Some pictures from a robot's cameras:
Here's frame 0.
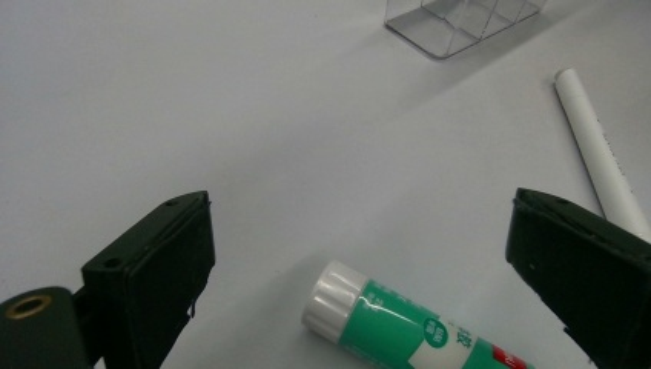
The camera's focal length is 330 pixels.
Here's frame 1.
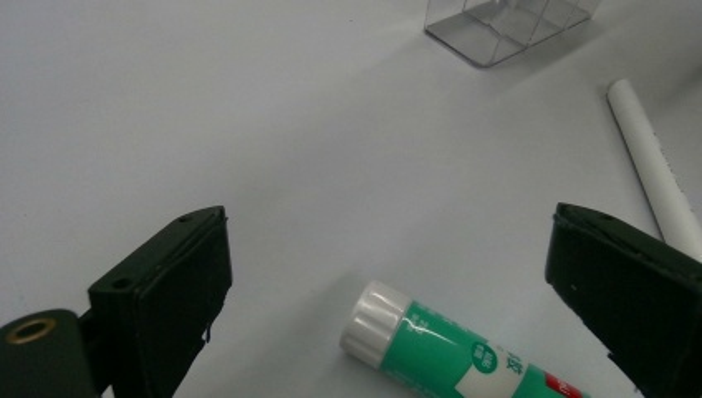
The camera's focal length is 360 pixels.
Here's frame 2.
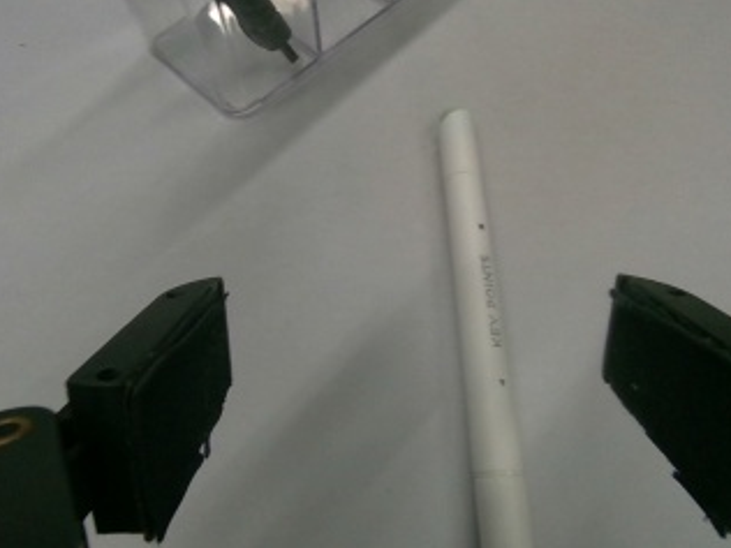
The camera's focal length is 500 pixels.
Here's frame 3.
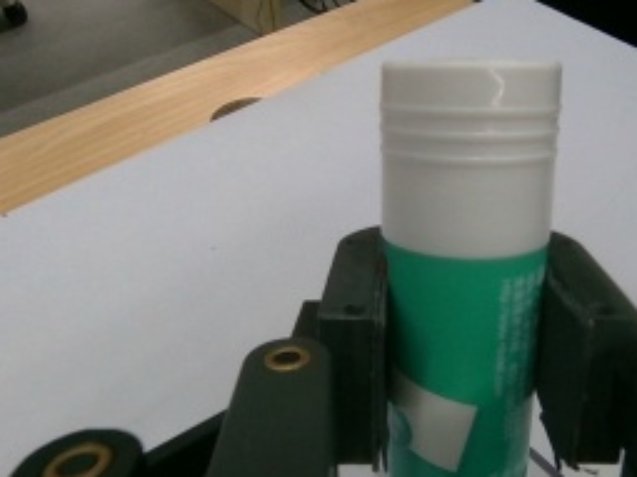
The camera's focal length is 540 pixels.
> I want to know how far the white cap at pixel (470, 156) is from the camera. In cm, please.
7.3 centimetres
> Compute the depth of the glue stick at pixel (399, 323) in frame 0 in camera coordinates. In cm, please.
10.5 centimetres
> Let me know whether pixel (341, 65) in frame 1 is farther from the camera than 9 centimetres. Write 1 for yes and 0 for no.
1
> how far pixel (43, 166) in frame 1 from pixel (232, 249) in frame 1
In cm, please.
11.0 centimetres
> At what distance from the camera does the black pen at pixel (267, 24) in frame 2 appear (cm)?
17.5 centimetres
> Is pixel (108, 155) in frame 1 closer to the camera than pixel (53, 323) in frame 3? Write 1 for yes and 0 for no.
1
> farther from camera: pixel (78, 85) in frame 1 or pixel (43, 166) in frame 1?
pixel (78, 85) in frame 1
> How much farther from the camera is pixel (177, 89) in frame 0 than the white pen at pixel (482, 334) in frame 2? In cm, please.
6.5 centimetres
